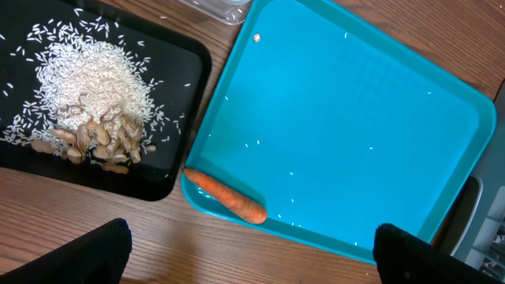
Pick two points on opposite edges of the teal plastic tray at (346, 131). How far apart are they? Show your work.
Real span ≈ 30.1 cm
Opposite edges: (299, 241), (386, 35)
Span in pixels = √((386 − 299)² + (241 − 35)²) = 224 px
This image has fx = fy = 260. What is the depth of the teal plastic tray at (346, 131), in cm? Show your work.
Depth = focal length × real span / span in pixels = 260 × 30.1 / 224 = 34.9 cm
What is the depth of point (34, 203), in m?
0.305
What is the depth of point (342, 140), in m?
0.357
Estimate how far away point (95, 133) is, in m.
0.290
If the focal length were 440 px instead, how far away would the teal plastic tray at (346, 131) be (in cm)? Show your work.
Depth = focal length × real span / span in pixels = 440 × 30.1 / 224 = 59.1 cm
